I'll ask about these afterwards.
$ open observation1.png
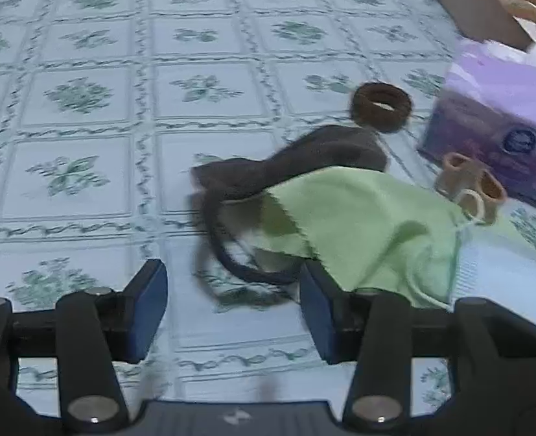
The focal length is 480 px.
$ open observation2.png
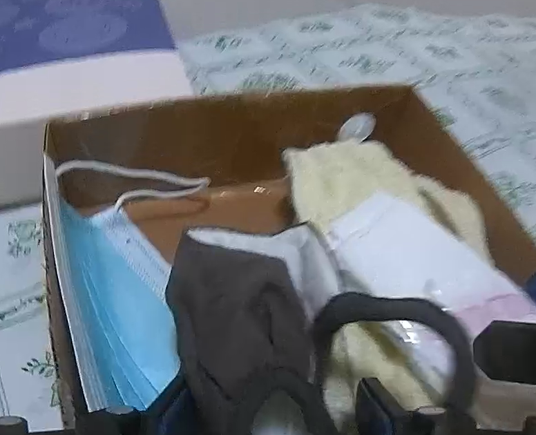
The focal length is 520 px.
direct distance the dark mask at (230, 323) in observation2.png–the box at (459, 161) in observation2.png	0.18 m
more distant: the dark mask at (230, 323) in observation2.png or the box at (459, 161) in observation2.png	the box
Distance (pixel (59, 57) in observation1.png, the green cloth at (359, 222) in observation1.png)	0.29 m
